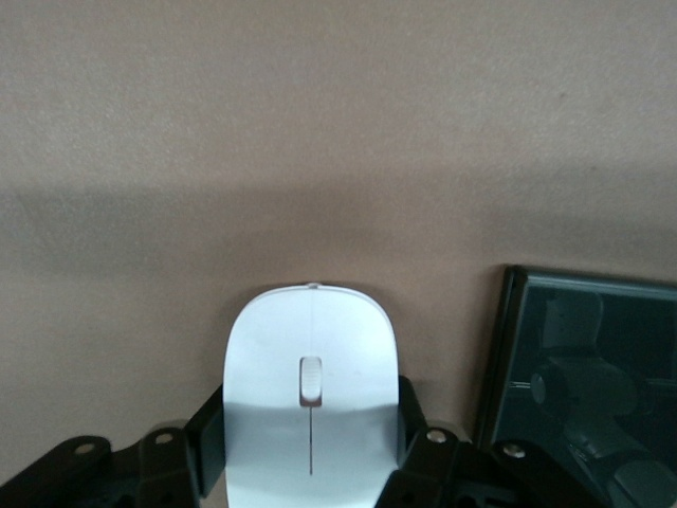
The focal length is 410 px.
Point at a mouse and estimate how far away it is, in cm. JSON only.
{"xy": [311, 397], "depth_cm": 12.5}
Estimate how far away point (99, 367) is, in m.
0.146
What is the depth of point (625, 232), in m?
0.139
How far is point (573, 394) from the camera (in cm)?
14.0
